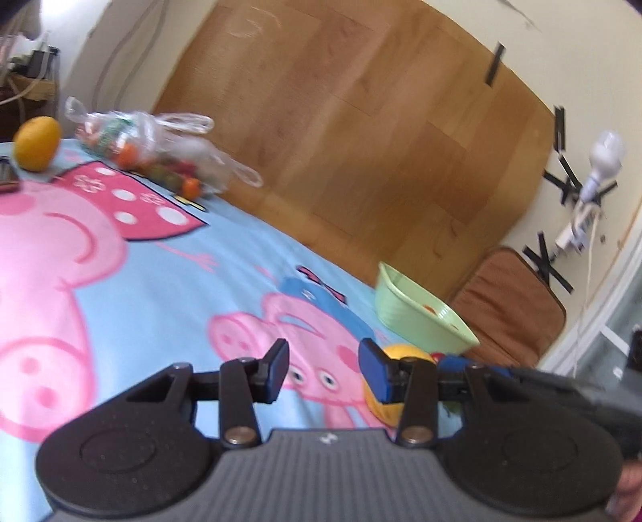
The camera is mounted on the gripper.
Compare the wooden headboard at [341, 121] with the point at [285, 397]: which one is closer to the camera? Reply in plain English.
Pretty sure it's the point at [285, 397].
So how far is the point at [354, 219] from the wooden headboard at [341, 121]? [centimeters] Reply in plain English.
Around 18.8 centimetres.
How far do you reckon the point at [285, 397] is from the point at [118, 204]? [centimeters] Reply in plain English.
Roughly 26.4 centimetres in a straight line.
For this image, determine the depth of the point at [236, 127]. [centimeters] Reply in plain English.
Approximately 50.2 centimetres.
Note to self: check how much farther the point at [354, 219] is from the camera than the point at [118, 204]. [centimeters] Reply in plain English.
Estimated 30.1 centimetres.
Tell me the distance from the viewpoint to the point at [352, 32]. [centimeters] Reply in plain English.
Close to 41.8 centimetres.
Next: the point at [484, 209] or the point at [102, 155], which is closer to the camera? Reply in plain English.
That would be the point at [102, 155].
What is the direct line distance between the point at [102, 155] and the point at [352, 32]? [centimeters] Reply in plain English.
About 47.6 centimetres, straight-line.
